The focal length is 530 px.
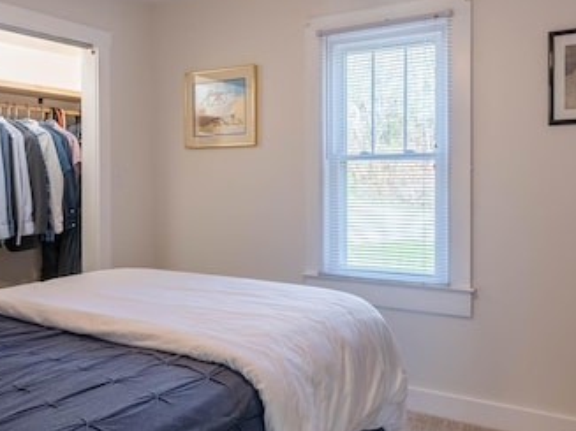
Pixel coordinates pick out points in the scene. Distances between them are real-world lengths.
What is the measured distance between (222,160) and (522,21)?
201 centimetres

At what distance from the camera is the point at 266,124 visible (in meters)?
3.37

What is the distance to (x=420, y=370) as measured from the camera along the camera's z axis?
293 cm

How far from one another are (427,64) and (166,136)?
6.41 ft

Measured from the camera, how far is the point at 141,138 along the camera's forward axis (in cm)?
384

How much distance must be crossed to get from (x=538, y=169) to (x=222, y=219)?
199 centimetres

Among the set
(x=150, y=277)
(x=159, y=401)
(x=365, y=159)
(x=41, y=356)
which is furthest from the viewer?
(x=365, y=159)

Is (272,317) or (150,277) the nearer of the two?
(272,317)

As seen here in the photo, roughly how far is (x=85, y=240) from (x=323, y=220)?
5.37 feet

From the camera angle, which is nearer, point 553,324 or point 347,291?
point 553,324

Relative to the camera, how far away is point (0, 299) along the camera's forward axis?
2091 mm

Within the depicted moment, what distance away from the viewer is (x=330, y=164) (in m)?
3.17

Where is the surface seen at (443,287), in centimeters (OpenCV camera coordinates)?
(83, 38, 281)

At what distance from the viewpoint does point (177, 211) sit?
151 inches

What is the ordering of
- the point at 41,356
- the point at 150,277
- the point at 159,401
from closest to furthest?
the point at 159,401 → the point at 41,356 → the point at 150,277

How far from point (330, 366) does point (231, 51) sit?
2.42 metres

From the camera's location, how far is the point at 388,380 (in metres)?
2.03

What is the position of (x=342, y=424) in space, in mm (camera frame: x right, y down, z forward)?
(175, 652, 1688)

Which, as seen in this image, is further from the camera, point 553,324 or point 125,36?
point 125,36

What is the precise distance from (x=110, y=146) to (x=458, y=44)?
233 cm

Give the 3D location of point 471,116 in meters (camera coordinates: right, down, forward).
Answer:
(0.96, -0.52, 2.69)

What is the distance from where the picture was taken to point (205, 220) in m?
3.70

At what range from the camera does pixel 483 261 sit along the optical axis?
8.90 ft
